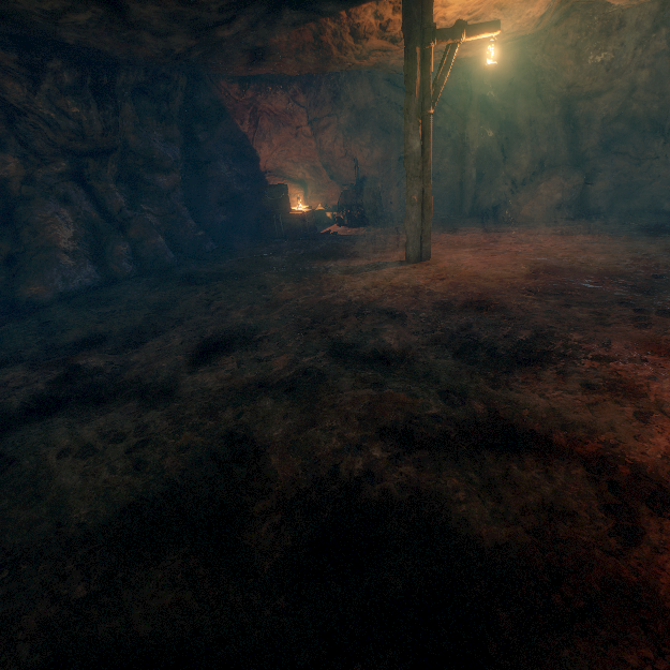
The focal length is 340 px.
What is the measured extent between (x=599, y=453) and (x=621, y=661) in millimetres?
1441

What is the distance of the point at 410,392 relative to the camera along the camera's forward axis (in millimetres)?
3598

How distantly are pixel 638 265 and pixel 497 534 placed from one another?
635 centimetres

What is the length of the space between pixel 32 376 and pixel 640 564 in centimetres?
652

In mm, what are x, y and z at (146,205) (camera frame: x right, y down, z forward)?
(-5922, -4074, 10785)

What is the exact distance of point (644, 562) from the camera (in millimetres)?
2070

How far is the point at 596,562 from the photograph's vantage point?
2.10 m

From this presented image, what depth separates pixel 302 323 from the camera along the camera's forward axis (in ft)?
18.2

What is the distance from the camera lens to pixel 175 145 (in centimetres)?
1142

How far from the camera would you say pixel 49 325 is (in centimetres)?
681

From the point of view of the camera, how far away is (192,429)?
352 centimetres

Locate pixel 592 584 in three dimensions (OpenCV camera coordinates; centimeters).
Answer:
(150, 146, 200)

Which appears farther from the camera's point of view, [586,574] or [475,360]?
[475,360]

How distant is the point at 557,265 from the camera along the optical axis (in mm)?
6551

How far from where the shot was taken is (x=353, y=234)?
11720mm

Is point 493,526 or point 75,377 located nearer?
point 493,526

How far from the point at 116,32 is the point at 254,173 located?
952 centimetres

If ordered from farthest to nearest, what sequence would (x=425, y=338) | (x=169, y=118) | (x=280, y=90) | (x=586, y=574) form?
(x=280, y=90) > (x=169, y=118) > (x=425, y=338) > (x=586, y=574)

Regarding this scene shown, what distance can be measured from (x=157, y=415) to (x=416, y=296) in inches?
173

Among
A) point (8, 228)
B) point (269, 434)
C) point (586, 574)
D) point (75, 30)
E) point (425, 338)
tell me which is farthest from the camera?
point (8, 228)

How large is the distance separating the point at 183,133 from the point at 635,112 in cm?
1427

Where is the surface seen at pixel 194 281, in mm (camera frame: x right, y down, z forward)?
(-3531, -1349, 8635)
